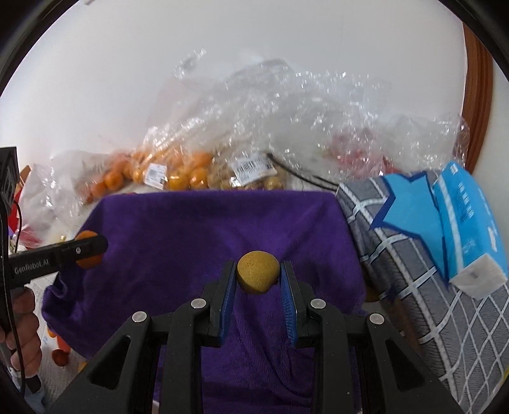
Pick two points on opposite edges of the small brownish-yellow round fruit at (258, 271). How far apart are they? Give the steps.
Physical size ~ 2.7 cm
Edge pixels: (258, 250), (258, 294)
Apparent size = 294 - 250 = 44 px
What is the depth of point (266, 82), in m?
0.25
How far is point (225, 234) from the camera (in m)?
0.21
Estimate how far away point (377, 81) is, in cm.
23.4
